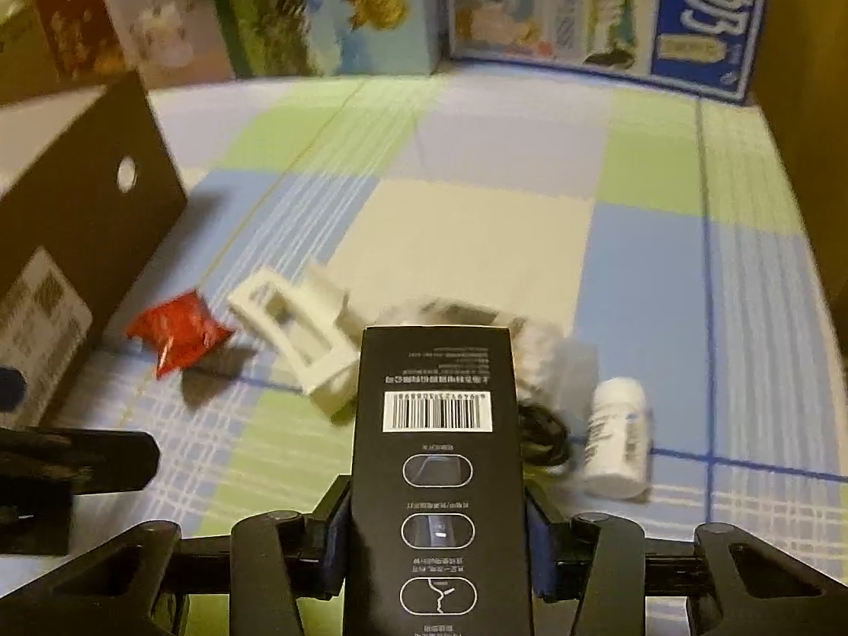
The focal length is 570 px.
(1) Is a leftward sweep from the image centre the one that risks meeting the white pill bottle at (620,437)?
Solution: no
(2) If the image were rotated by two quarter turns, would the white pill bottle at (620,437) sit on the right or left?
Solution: left
